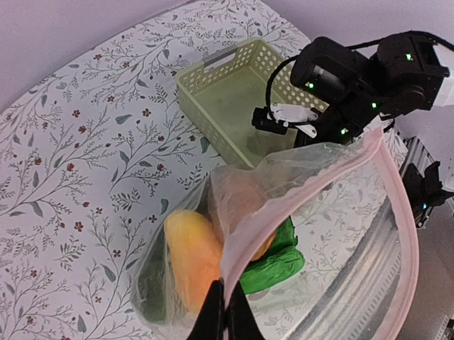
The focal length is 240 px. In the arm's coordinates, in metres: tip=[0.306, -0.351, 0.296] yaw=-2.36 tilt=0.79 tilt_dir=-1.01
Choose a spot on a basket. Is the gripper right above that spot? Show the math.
Basket: at (213, 78)
Where the gripper would land: (197, 266)
Offset right in the image ≈ 0.034 m
Offset up in the image ≈ 0.325 m
Image right, in the arm's axes = (cos(yaw), sin(yaw)) = (cos(-2.36), sin(-2.36)) = (-0.710, -0.704)
Image up, in the arm's axes = (-sin(yaw), cos(yaw)) = (0.704, -0.710)
Move = offset right × image right + offset up × image up = 0.034 × (-0.710, -0.704) + 0.325 × (0.704, -0.710) = (0.205, -0.255) m
Target = tip + move = (0.306, -0.351) + (0.205, -0.255) = (0.511, -0.606) m
Length of the move = √(0.205² + (-0.255)²) = 0.327 m
Lined up (within 0.02 m)? 0.327 ≥ 0.02, so no
